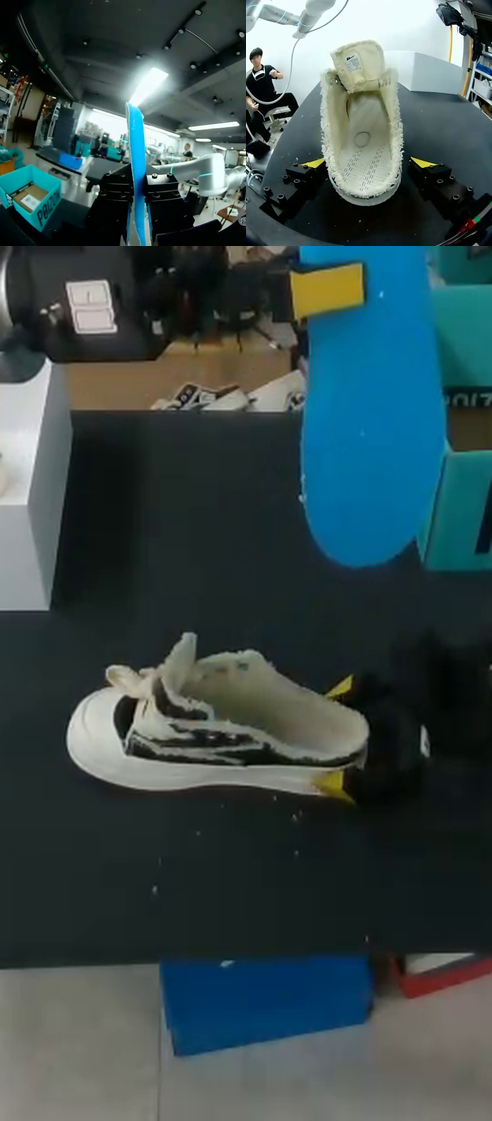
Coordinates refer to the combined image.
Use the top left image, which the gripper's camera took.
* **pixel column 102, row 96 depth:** 4830 mm
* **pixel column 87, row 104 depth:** 5110 mm
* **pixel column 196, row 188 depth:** 1456 mm
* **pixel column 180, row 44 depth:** 1399 mm
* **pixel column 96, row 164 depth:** 1770 mm
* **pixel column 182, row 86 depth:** 2305 mm
